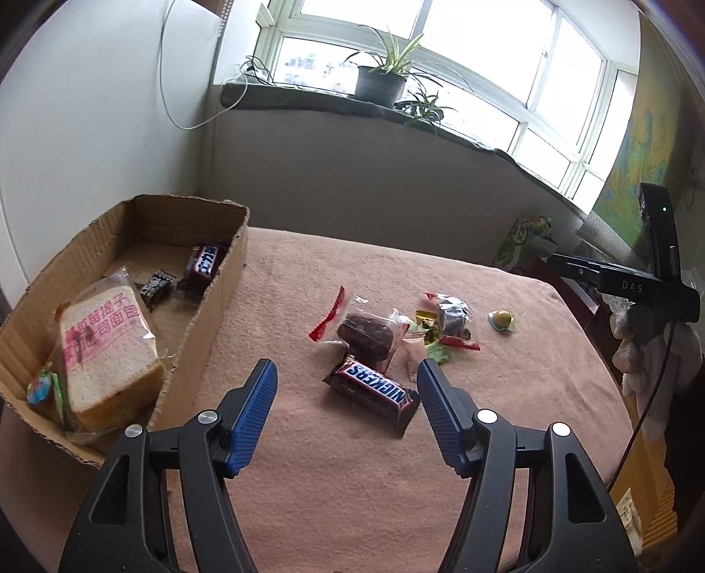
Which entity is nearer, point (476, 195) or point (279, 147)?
point (279, 147)

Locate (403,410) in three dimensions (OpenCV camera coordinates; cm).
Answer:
(4.3, 9.0, 19.2)

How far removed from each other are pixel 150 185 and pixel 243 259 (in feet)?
1.129

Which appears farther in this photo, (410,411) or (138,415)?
(410,411)

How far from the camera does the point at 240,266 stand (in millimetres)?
252

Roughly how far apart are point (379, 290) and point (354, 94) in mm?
673

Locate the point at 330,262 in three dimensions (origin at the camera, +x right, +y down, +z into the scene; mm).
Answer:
(-20, -37, 326)

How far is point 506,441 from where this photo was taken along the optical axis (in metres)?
0.060

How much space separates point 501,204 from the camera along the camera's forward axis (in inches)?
32.68

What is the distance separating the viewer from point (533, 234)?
2.657ft

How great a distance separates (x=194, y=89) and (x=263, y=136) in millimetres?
238

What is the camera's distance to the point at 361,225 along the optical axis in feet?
2.713

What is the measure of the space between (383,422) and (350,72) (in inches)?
60.29

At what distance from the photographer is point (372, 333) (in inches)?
8.58

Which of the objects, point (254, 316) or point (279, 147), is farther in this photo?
point (279, 147)

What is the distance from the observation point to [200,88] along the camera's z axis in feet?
1.468

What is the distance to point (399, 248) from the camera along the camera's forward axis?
2.971ft

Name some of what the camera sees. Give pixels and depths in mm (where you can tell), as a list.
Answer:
- wrapped bread slice (105,348)
- dark chocolate bar (205,260): 231 mm
- cardboard box (229,273)
